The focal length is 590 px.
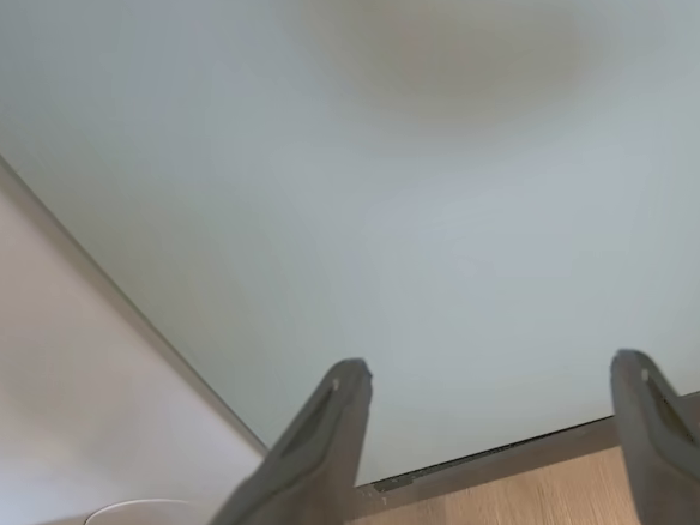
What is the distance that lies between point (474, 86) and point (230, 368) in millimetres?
207

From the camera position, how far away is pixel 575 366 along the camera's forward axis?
36.1cm

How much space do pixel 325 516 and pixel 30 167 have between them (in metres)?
0.233

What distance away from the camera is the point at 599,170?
268mm

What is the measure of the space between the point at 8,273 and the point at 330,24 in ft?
0.616

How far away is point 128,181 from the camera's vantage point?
274 mm

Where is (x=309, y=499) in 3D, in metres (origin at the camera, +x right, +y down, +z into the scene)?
(-0.005, 0.033, 0.083)

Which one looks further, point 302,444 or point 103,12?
point 103,12

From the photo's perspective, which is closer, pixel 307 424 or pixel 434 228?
pixel 307 424

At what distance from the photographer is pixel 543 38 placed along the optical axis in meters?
0.230

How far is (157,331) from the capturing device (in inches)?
13.16

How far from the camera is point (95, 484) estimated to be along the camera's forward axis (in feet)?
1.396

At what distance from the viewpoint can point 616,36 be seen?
228 mm

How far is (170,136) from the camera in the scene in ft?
0.856

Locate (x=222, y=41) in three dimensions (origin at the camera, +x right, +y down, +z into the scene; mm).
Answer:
(-45, -81, 236)

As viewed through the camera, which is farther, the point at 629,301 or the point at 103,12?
the point at 629,301

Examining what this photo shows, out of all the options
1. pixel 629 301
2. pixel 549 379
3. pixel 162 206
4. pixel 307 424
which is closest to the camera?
pixel 307 424

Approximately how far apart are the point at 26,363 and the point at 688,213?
355 mm

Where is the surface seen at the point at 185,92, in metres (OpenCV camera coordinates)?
(-0.061, -0.064, 0.249)

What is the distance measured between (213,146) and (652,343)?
0.914 ft

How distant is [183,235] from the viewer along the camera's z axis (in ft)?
0.959

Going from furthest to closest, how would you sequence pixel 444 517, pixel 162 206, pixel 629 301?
pixel 444 517 → pixel 629 301 → pixel 162 206

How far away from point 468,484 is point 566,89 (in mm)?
368
